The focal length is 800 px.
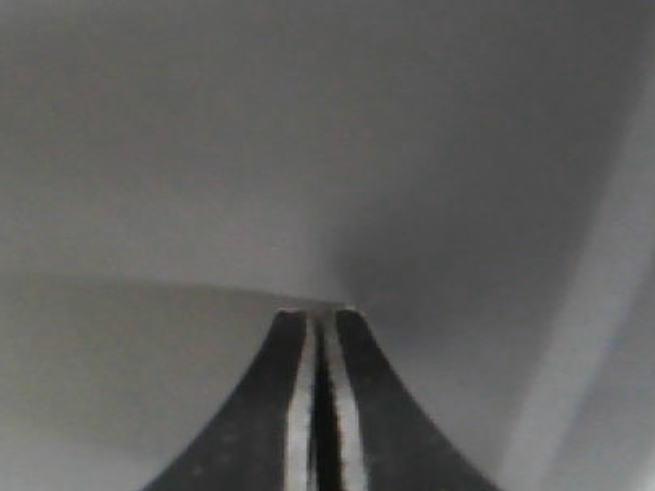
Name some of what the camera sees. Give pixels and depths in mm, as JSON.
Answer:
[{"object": "pale grey pad strip", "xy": [300, 452], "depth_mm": 82}]

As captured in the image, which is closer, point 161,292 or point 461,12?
point 461,12

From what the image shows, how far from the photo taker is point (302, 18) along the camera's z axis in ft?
0.264

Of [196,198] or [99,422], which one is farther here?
[99,422]

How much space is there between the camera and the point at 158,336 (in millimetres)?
120

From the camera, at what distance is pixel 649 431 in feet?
0.417

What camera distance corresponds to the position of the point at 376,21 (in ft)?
0.261

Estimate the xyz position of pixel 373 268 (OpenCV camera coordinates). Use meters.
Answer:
(0.006, 0.003, 0.107)

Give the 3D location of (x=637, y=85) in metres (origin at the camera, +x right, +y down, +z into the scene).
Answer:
(0.032, -0.017, 0.082)

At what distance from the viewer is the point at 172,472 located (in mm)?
77

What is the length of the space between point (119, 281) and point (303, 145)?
0.035 m

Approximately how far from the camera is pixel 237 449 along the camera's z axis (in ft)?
0.265

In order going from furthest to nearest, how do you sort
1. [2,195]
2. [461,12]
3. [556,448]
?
[556,448], [2,195], [461,12]

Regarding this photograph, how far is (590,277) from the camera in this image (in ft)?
0.343

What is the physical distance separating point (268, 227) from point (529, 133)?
3.5 centimetres

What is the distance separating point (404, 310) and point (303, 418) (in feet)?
0.098

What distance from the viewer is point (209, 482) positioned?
7.5 cm

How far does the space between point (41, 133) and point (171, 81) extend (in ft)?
0.058
